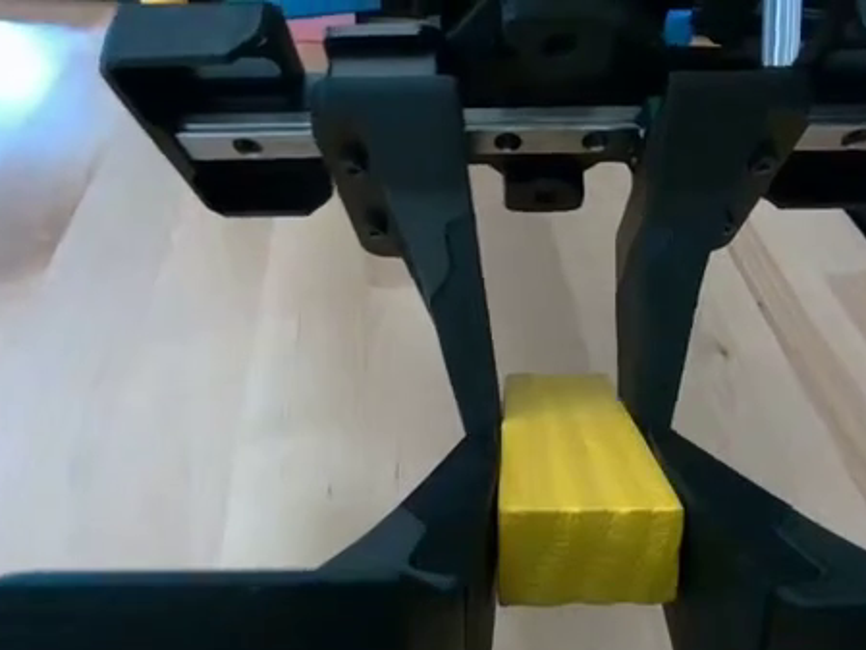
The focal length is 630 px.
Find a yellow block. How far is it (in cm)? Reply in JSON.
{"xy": [593, 514], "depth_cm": 7.5}
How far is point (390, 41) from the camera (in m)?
0.123
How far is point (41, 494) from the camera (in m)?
0.199
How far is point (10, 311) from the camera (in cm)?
24.4
